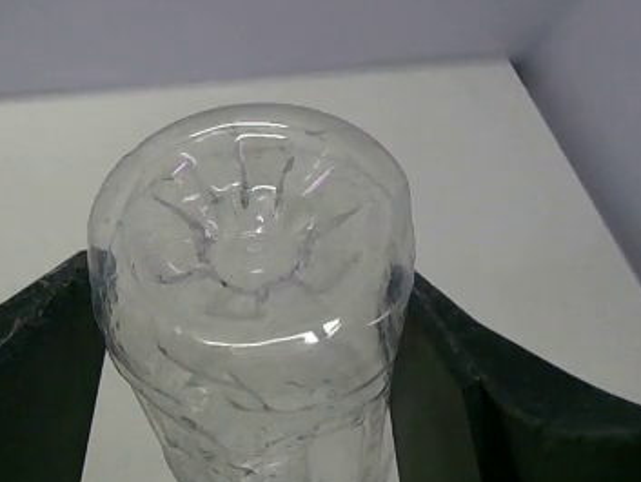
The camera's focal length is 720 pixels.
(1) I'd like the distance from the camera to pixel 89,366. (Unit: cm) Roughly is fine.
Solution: 13 cm
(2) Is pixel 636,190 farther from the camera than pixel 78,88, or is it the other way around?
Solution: pixel 636,190
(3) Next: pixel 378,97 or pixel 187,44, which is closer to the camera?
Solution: pixel 187,44
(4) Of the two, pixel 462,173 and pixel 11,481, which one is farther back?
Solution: pixel 462,173
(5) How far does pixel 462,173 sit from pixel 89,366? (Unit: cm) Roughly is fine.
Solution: 80 cm
